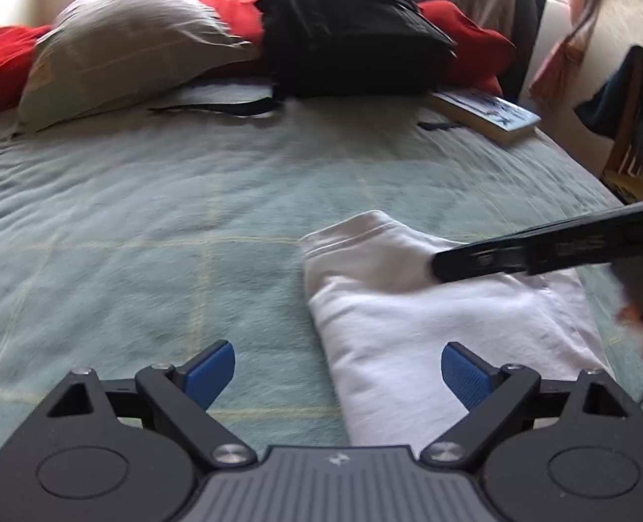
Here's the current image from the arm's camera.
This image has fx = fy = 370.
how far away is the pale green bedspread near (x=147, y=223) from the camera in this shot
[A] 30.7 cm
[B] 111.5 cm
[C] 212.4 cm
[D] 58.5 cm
[A] 30.7 cm
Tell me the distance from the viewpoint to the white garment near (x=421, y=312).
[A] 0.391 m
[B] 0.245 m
[B] 0.245 m
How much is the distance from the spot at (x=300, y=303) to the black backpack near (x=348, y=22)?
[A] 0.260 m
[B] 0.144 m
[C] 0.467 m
[C] 0.467 m
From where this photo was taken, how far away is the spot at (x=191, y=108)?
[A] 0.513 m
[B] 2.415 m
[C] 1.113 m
[A] 0.513 m
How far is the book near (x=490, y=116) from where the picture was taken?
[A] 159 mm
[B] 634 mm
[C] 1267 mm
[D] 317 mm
[B] 634 mm
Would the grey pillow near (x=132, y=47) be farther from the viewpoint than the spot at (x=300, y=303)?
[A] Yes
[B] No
[A] Yes
